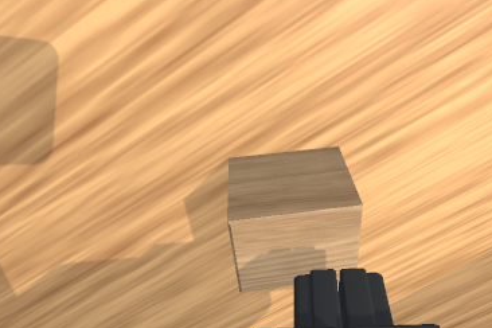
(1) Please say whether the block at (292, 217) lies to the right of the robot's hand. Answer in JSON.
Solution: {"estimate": false}
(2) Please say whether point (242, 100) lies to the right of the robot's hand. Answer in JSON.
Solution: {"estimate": false}
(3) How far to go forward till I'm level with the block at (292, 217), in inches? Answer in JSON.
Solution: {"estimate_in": 0.8}
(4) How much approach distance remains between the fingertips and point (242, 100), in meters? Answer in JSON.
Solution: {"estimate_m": 0.061}
